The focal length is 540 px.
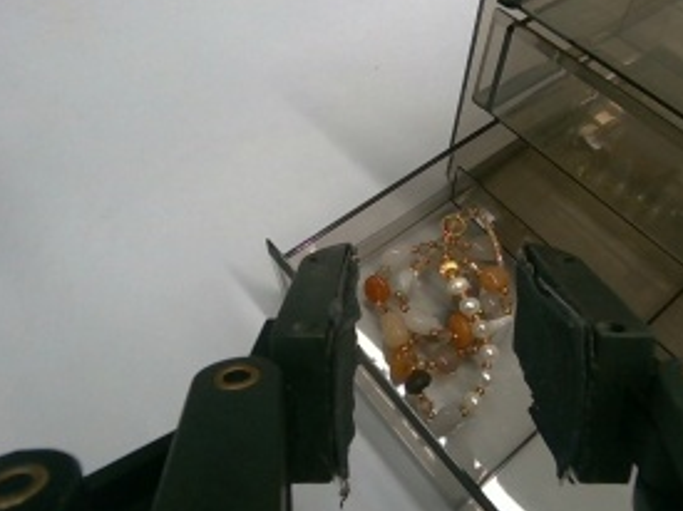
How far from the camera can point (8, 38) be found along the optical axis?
24.5 centimetres

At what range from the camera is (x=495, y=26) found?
0.453 ft

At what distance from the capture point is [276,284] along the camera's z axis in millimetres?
174

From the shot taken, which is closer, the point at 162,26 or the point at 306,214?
the point at 306,214

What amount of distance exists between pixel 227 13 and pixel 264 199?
111 mm

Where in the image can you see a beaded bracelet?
[438,316]

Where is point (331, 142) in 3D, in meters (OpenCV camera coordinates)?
(-0.003, -0.043, 0.208)

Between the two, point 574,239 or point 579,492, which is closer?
point 579,492

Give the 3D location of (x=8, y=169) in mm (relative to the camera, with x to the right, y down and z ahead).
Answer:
(-118, -31, 204)

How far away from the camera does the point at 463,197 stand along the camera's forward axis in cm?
18.4

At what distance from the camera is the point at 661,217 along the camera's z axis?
125 millimetres

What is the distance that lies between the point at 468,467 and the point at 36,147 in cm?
18.8

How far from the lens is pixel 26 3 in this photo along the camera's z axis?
25.8cm

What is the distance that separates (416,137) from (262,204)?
0.066 meters

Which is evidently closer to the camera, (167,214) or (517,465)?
(517,465)

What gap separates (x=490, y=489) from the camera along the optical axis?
13.7 cm

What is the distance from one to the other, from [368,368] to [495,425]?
0.152 ft

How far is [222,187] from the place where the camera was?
19.7 centimetres
